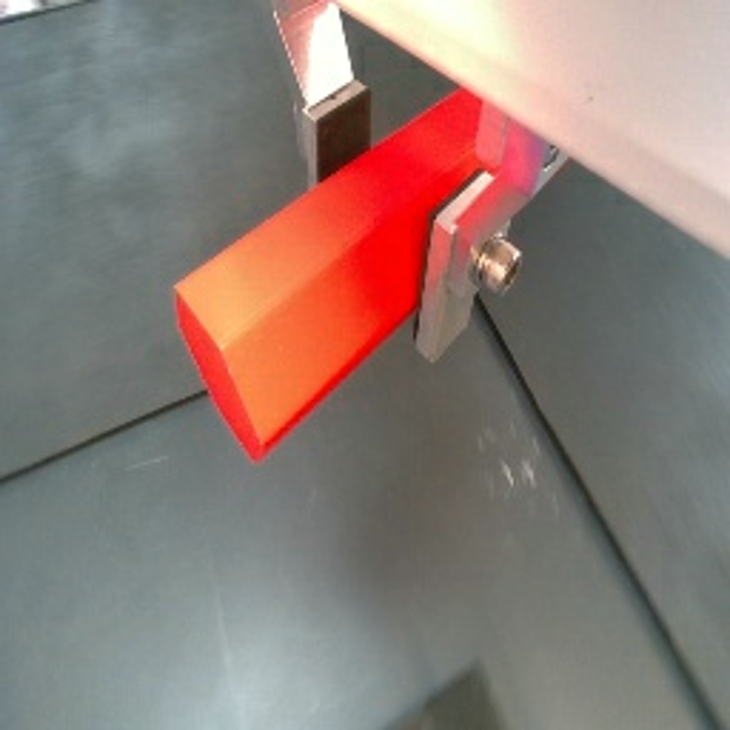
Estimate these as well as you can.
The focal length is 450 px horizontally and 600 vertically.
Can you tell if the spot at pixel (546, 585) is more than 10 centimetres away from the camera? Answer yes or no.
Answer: yes
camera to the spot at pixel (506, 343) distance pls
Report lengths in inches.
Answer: The depth of the spot at pixel (506, 343) is 14.0 inches.
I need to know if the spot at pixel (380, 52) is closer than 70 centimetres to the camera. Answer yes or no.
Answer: yes
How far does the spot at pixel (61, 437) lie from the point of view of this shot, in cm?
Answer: From where the picture was taken, the spot at pixel (61, 437) is about 32.1 centimetres away.
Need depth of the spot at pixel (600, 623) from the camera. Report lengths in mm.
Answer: The estimated depth of the spot at pixel (600, 623) from the camera is 276 millimetres.
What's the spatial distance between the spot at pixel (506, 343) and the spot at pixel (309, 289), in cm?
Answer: From the spot at pixel (506, 343) to the spot at pixel (309, 289) it is 28.2 centimetres.
